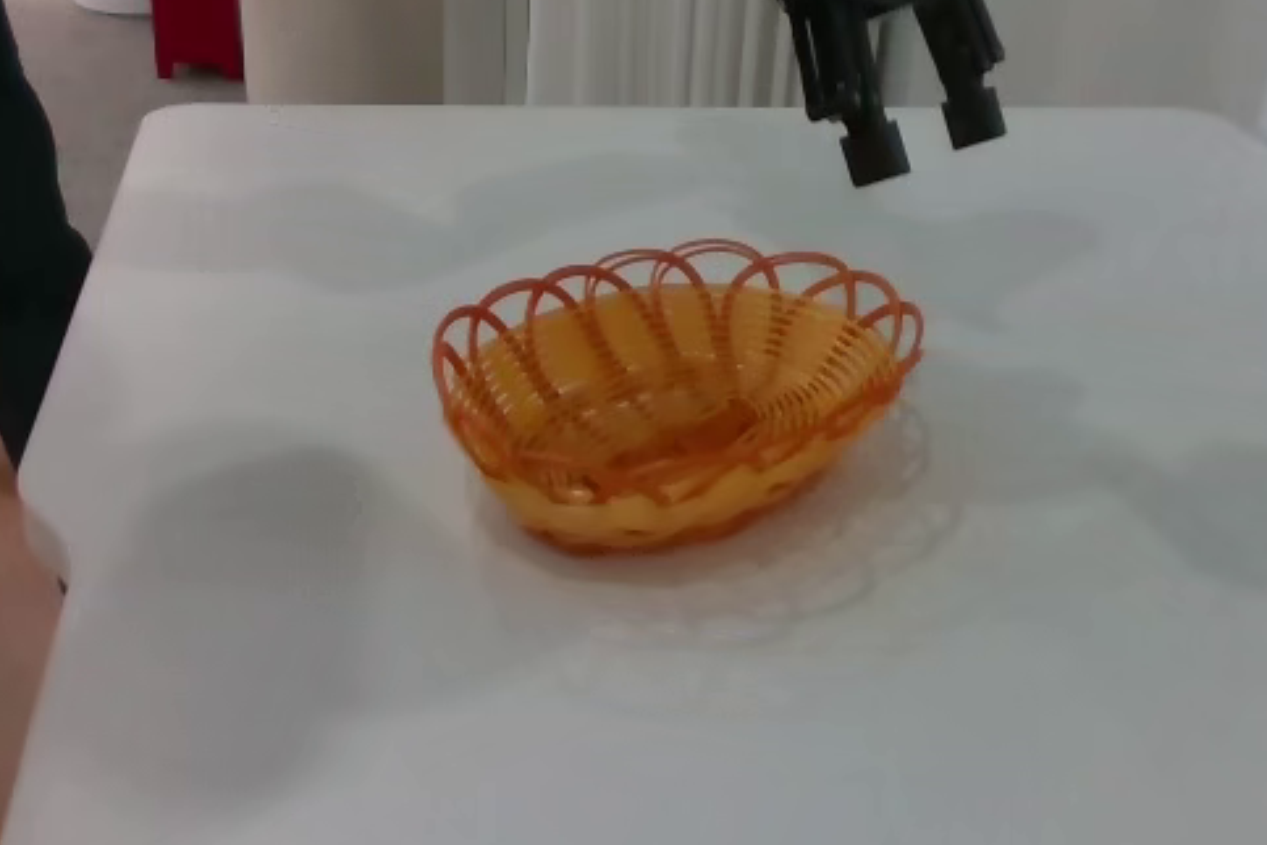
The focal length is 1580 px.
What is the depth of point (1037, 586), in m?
0.467
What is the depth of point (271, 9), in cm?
234.2
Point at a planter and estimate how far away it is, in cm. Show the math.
Pixel: (342, 14)
Edge pixels: (242, 1), (442, 1)
Size in pixels = 442 - 242 = 200 px
Actual size ≈ 30.1 cm
Depth = focal length · actual size / size in pixels = 1580 · 30.1 / 200 = 237.8 cm
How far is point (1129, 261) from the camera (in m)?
0.696
